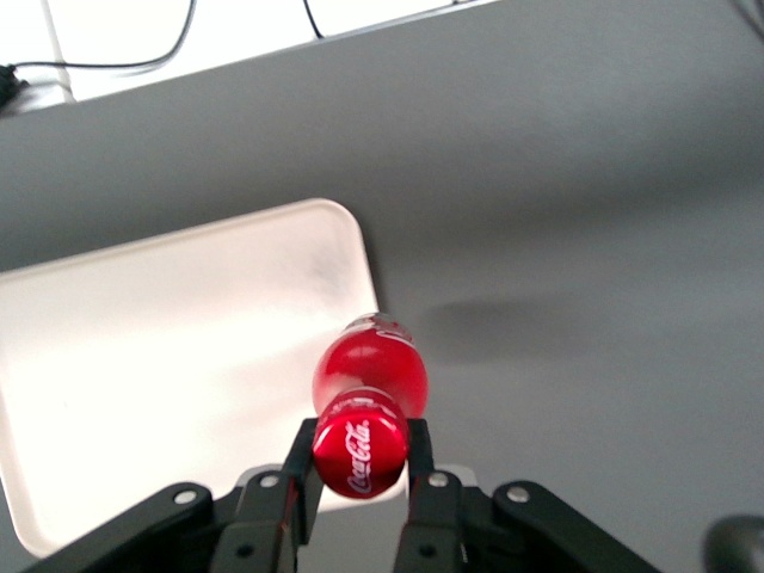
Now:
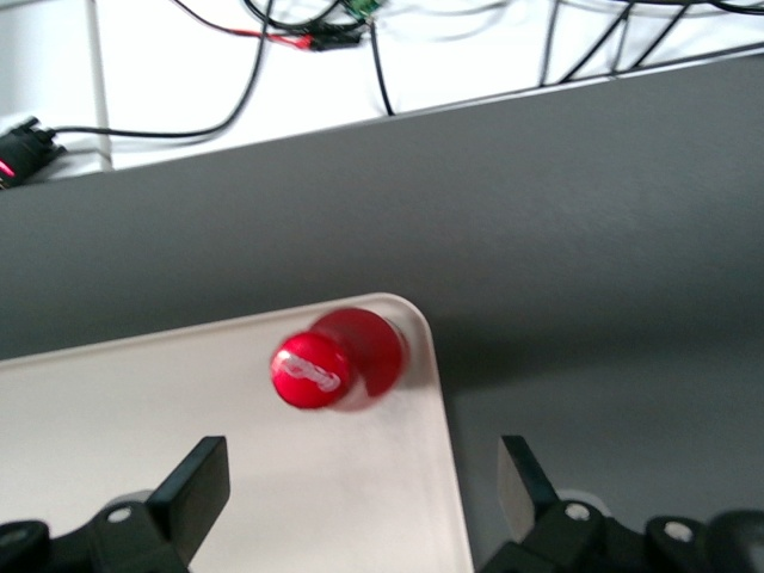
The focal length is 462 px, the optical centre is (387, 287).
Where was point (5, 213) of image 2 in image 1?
out of view
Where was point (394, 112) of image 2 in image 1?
[322, 35]
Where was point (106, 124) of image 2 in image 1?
[61, 58]
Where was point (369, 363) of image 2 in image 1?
moved
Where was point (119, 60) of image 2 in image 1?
out of view
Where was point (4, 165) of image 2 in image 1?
out of view
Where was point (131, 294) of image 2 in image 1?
[107, 211]
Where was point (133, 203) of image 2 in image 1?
[97, 131]
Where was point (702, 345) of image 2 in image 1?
[584, 231]
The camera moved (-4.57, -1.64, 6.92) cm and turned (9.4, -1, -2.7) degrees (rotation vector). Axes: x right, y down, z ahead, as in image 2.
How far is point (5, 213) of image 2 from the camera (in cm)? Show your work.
Same point in image 1: out of view, so can't triangulate
Depth by eye ≈ 36.0 cm
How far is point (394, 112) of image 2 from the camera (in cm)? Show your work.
Same point in image 1: (322, 35)
Lens distortion: small
Corrected for the turn = (322, 35) rotated by (-9.4, 1, 2.7) degrees = (344, 124)
Shift in x = 344 - 394 = -50 px
Pixels from centre = 344 - 387 = -43 px
Depth = (focal length · move right - pixels from centre · move ahead) / shift = (462 · (-4.57) - (-43) · 6.92) / (-50) = (-2111.34 - (-297.56)) / (-50) = -1813.78 / (-50) = 36.3 cm
